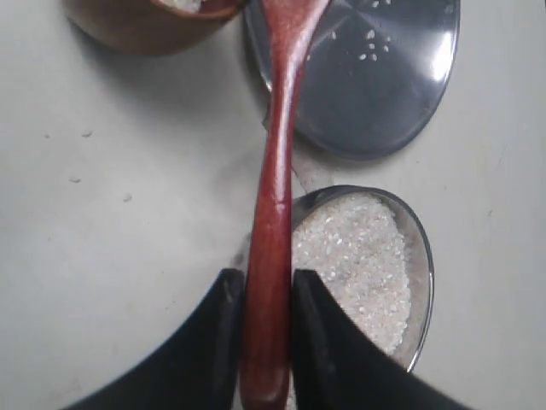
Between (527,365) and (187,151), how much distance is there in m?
0.500

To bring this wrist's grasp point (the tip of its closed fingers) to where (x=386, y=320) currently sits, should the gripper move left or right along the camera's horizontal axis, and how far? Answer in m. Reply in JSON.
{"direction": "right", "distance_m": 0.072}

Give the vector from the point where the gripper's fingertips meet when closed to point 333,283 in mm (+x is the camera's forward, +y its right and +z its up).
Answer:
(116, 35, -22)

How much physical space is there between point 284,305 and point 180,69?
161 millimetres

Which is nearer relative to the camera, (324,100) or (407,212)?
(407,212)

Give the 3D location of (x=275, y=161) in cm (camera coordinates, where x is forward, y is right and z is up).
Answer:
(11.7, 0.1, 0.7)

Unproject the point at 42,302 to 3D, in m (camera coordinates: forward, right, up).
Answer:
(0.201, -0.109, -0.055)

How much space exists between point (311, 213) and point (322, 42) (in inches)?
4.99

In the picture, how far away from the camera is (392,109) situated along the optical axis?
1.029ft

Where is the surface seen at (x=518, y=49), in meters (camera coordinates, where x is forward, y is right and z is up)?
(0.417, 0.243, 0.135)

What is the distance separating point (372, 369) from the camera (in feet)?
0.232

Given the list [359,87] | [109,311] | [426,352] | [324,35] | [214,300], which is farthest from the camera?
[426,352]

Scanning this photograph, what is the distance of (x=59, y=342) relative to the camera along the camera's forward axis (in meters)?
0.207

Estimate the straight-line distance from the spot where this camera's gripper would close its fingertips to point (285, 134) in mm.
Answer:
47

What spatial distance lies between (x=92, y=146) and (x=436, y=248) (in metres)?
0.298

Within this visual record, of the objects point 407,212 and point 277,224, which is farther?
point 407,212

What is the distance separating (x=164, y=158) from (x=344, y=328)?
165 millimetres

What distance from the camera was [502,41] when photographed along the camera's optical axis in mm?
400

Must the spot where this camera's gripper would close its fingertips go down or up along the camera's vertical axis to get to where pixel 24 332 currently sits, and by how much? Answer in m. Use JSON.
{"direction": "down", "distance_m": 0.036}

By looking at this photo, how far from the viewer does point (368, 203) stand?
0.765 feet

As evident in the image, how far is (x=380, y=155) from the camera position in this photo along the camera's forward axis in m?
0.303

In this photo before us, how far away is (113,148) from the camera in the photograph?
0.693ft

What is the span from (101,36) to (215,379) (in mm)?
151

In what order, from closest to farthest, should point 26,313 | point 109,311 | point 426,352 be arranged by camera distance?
1. point 26,313
2. point 109,311
3. point 426,352

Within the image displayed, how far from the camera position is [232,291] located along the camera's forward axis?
99 millimetres

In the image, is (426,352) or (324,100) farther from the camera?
(426,352)

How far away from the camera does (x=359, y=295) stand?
258 millimetres
